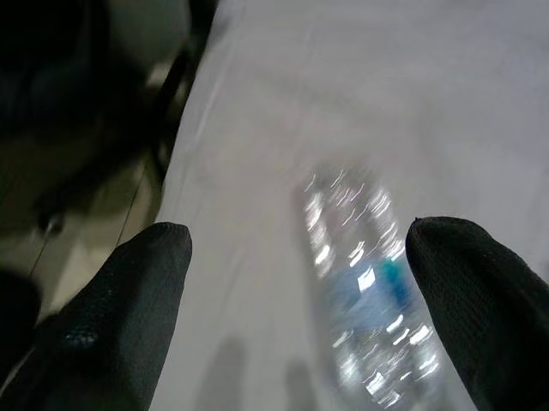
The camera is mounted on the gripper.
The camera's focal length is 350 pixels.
| the spot at pixel [228, 286] camera distance (centimetres) | 25 |
| the spot at pixel [519, 62] camera distance (centimetres) | 35 |
| the spot at pixel [238, 370] camera distance (centimetres) | 22 |
| the spot at pixel [325, 53] camera distance (centimetres) | 38 |
| the spot at pixel [297, 216] camera distance (centimetres) | 27 |
| the spot at pixel [228, 49] camera distance (centimetres) | 40 |
| the spot at pixel [297, 216] / the spot at pixel [228, 286] distance (centimetres) | 7 |
